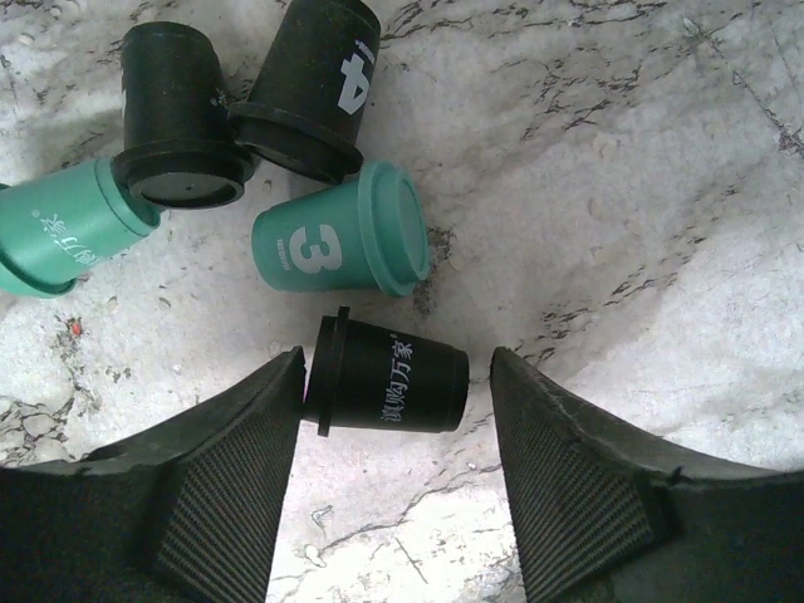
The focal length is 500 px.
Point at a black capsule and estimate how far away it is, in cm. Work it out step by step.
Location: (387, 390)
Opposite edges: (311, 366), (466, 400)
Size in pixels = √((466 - 311)² + (400 - 366)²) = 159 px
Real size ≈ 4.4 cm
Distance from the camera = focal length · real size / size in pixels = 500 · 4.4 / 159 = 13.8 cm
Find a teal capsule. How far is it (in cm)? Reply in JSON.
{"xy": [338, 244], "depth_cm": 12.2}
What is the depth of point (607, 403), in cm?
15.2
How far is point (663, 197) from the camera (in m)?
0.141
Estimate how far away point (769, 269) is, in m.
0.140
